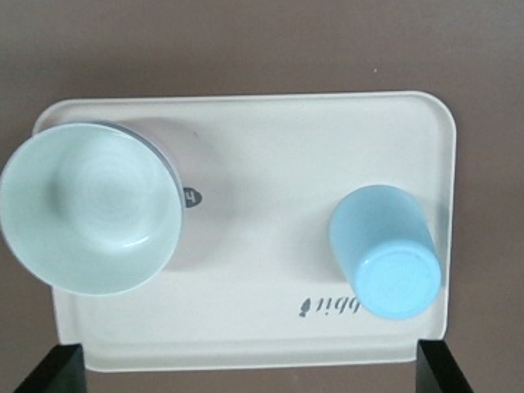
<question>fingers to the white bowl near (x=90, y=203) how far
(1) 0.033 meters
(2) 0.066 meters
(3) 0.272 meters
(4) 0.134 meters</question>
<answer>3</answer>
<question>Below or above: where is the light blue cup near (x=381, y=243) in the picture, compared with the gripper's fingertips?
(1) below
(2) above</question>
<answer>2</answer>
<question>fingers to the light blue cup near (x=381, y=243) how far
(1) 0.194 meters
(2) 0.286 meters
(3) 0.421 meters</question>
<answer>1</answer>
